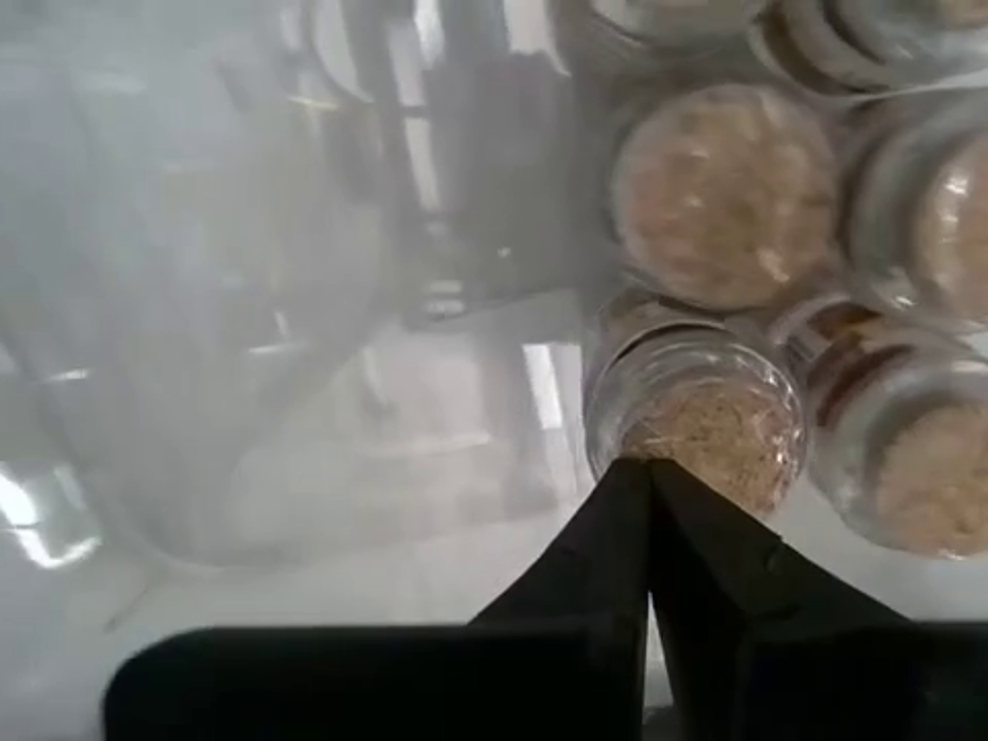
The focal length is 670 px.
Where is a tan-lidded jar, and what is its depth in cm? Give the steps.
Location: (931, 470)
Edge pixels: (896, 324), (957, 557)
Size in the image = sqrt((957 - 896)^2 + (557 - 324)^2) = 241 px
Physical size ≈ 4.2 cm
Distance from the camera = focal length * physical size / size in the image = 670 * 4.2 / 241 = 11.7 cm
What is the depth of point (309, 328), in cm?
16.5
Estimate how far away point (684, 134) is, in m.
0.106
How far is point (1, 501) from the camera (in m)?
0.179
